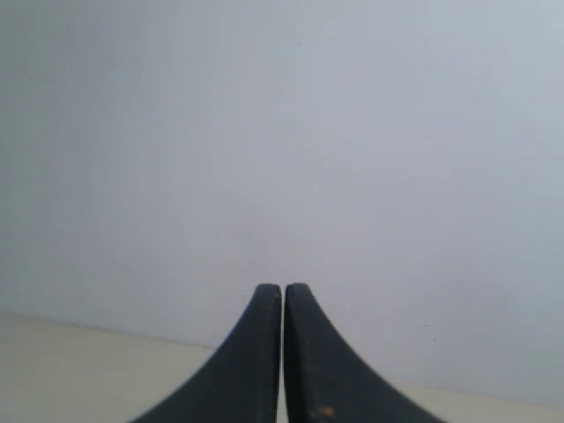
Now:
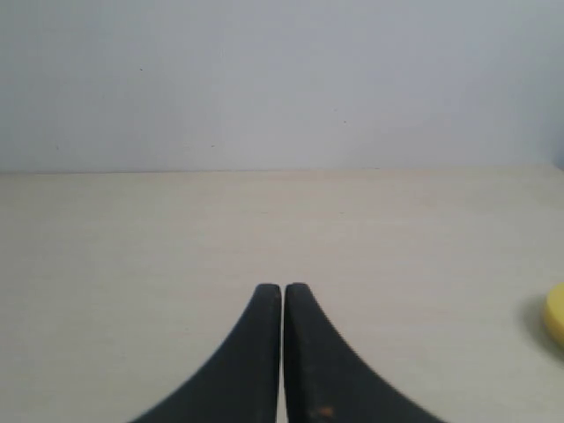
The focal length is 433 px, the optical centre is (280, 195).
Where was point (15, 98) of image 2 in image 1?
[149, 275]
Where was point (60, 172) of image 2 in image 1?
[166, 342]
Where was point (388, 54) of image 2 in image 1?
[481, 286]
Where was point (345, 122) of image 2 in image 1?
[435, 342]
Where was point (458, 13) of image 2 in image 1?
[553, 260]
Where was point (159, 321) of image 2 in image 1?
out of view
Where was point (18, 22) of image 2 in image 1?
[169, 220]
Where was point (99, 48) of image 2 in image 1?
[225, 247]
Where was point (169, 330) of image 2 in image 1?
out of view
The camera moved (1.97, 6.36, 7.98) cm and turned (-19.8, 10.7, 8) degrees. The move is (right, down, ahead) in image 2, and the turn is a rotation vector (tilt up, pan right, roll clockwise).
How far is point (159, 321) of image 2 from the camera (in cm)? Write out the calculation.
Match in image 1: out of view, so can't triangulate
Depth ≈ 39.5 cm
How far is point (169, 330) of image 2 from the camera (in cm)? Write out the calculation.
Match in image 1: out of view, so can't triangulate
Depth ≈ 38.4 cm
